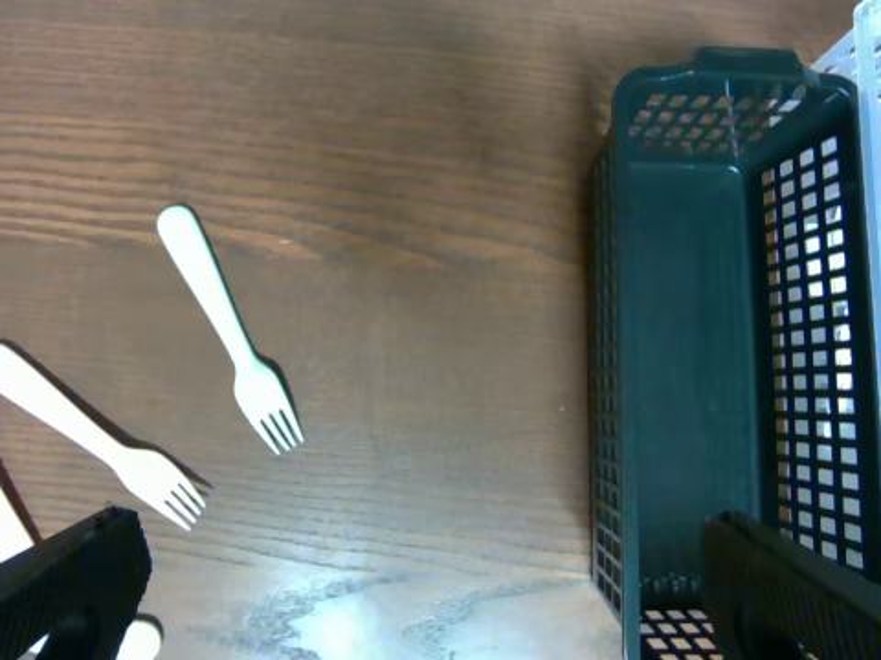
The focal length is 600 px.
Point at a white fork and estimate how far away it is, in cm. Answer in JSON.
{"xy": [261, 396], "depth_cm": 34.4}
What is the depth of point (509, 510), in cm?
35.0
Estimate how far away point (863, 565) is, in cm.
28.0
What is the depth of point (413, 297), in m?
0.361
